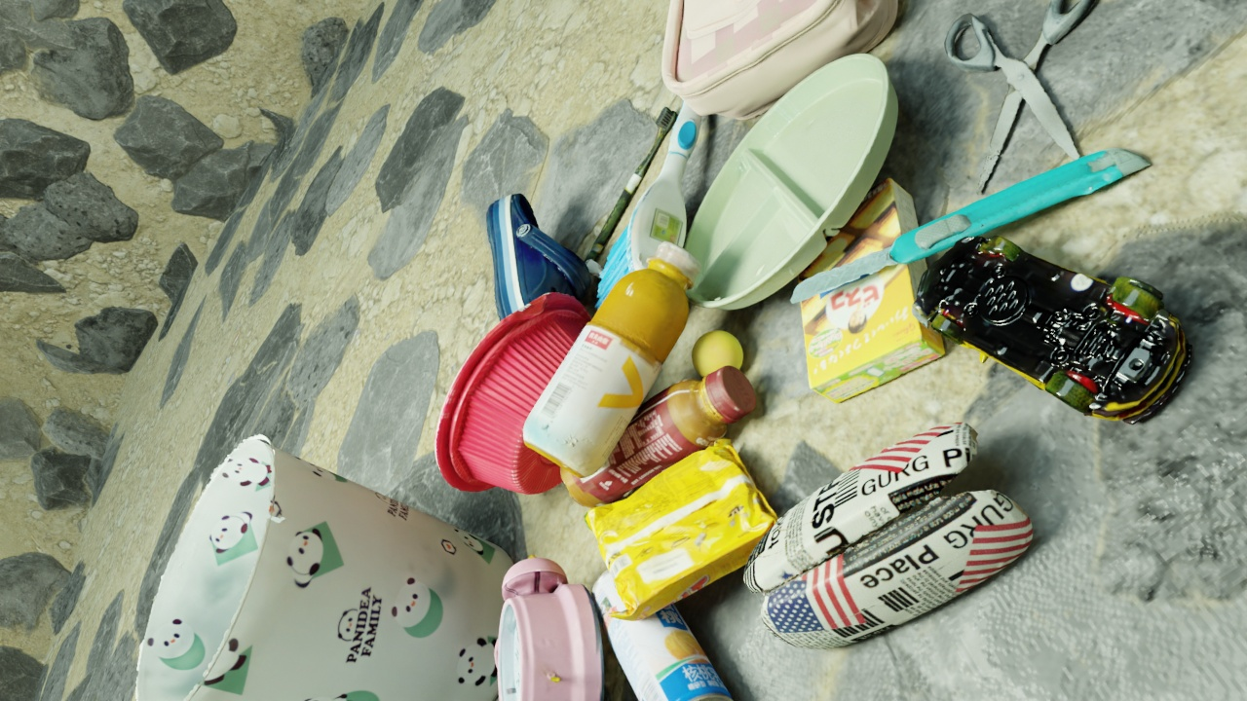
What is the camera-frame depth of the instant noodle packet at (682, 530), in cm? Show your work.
Opposite edges: (607, 579), (762, 495)
True size across the view ≈ 12.3 cm
Apparent size = √((762 − 607)² + (579 − 495)²) = 176 px
Focal length ≈ 890 px
Distance from the camera = focal length × true size ÷ apparent size = 890 × 12.3 ÷ 176 = 62.2 cm
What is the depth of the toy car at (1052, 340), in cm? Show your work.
Opposite edges: (945, 252), (1179, 385)
True size across the view ≈ 15.1 cm
Apparent size = √((1179 − 945)² + (385 − 252)²) = 269 px
Distance from the camera = focal length × true size ÷ apparent size = 890 × 15.1 ÷ 269 = 50.0 cm
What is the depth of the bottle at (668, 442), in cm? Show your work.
Opposite edges: (567, 489), (748, 381)
True size across the view ≈ 16.6 cm
Apparent size = √((748 − 567)² + (489 − 381)²) = 211 px
Distance from the camera = focal length × true size ÷ apparent size = 890 × 16.6 ÷ 211 = 70.0 cm
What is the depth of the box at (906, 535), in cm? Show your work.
Opposite edges: (770, 630), (1003, 493)
True size across the view ≈ 15.4 cm
Apparent size = √((1003 − 770)² + (630 − 493)²) = 270 px
Distance from the camera = focal length × true size ÷ apparent size = 890 × 15.4 ÷ 270 = 50.8 cm
